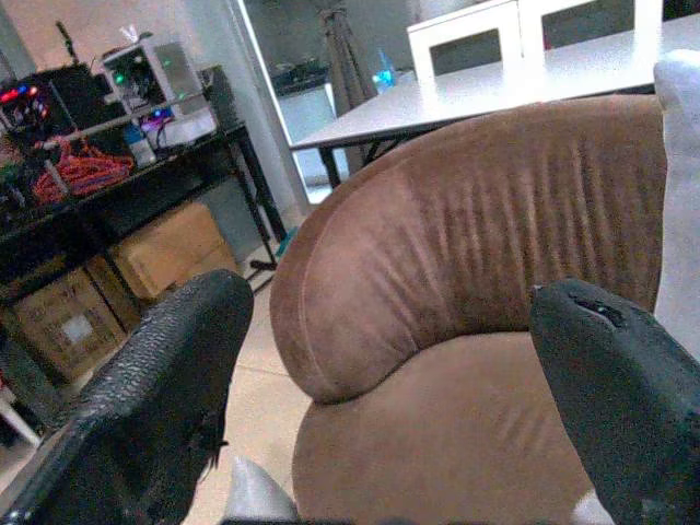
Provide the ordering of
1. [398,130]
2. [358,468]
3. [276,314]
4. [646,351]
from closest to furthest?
[646,351] < [358,468] < [276,314] < [398,130]

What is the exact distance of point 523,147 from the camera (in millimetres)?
755

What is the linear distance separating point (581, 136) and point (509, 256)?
0.222m

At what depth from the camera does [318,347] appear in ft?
2.424

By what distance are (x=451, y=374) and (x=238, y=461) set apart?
390 mm

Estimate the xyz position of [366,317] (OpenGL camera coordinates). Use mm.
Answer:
(22, -96, -779)

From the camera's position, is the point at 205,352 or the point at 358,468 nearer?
the point at 205,352

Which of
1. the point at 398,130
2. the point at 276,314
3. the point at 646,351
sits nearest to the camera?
the point at 646,351

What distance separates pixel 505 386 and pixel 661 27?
1.025 m

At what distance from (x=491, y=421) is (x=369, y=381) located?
0.232m

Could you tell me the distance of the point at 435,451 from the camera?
61.6 centimetres

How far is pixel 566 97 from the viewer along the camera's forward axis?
0.811 m

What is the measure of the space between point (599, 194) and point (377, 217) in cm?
35.7

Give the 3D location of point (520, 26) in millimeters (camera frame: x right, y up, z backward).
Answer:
(498, 709, -1336)

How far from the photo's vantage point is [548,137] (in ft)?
2.423

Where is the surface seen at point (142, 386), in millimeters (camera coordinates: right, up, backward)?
(-29, -17, -62)

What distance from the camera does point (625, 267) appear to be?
0.688m

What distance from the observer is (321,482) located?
662mm

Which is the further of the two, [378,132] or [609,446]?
[378,132]

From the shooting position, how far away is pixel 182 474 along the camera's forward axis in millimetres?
70

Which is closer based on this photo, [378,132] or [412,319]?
[412,319]

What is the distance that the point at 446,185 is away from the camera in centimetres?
79.9

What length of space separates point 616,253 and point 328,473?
21.77 inches
